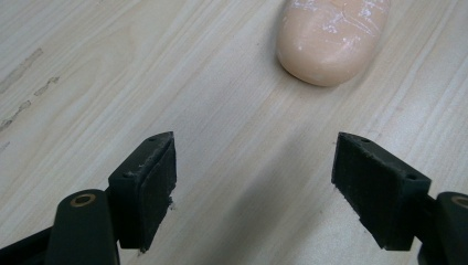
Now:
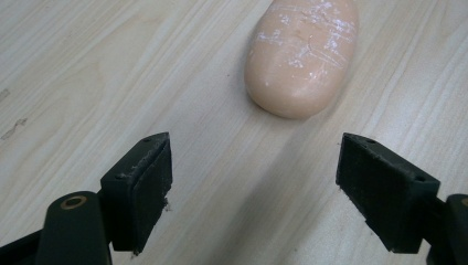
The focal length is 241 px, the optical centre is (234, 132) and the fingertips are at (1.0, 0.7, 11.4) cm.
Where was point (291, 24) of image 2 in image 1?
out of view
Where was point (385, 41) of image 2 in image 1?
[415, 17]
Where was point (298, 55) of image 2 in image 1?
[332, 21]
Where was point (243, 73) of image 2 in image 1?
[275, 39]
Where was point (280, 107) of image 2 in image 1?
[312, 72]
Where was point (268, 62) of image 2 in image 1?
[302, 27]
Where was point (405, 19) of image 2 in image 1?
out of view
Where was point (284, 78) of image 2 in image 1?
[317, 43]
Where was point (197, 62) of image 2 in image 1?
[227, 30]
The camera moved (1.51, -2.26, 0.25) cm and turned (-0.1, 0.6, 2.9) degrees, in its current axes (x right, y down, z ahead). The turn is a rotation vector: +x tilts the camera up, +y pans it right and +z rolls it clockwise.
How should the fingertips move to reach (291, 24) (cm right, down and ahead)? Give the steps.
Match in image 1: out of view, so can't triangulate
Estimated depth ≈ 13.5 cm
Right of the camera = (x − centre x) × depth / focal length = (291 − 234) × 13.5 / 241 = 3.2 cm
Down from the camera = (y − centre y) × depth / focal length = (24 − 132) × 13.5 / 241 = -6.0 cm
Offset = (right, down, depth) − fingertips = (3.2, -6.0, 13.5) − (1.0, 0.7, 11.4) = (2.2, -6.7, 2.1) cm
Would the fingertips close on that exact spot? no
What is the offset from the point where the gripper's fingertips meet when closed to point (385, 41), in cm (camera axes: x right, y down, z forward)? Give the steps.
Match in image 1: (415, 17)
Lens distortion: small
Corrected for the turn = (415, 17) rotated by (0.1, -0.6, -2.9) degrees = (405, 8)
Disparity in y = 8 − 41 = -33 px
Pixels from centre = 8 − 132 = -124 px
Depth = (focal length × move down − pixels from centre × move ahead) / disparity = (241 × (-2.26) − (-124) × 0.25) / (-33) = (-544.66 − (-31)) / (-33) = -513.66 / (-33) = 15.6 cm
Right of the camera ≈ 10.0 cm
Down from the camera ≈ -6.0 cm
Offset = (right, down, depth) − fingertips = (10.0, -6.0, 15.6) − (1.0, 0.7, 11.4) = (9.0, -6.7, 4.2) cm
Would the fingertips close on that exact spot? no
